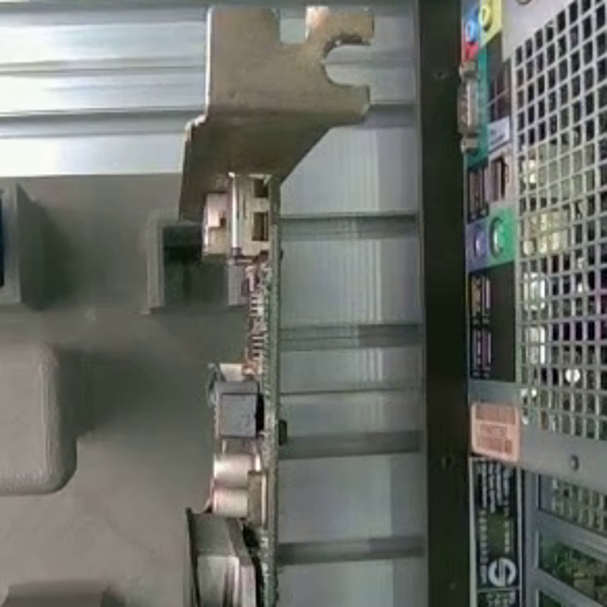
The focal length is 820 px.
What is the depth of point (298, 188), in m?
0.298
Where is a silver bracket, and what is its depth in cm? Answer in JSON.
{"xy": [260, 86], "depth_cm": 10.9}
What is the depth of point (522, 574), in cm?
29.3
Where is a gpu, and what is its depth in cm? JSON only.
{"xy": [240, 431], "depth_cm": 14.9}
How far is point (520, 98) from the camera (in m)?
0.239
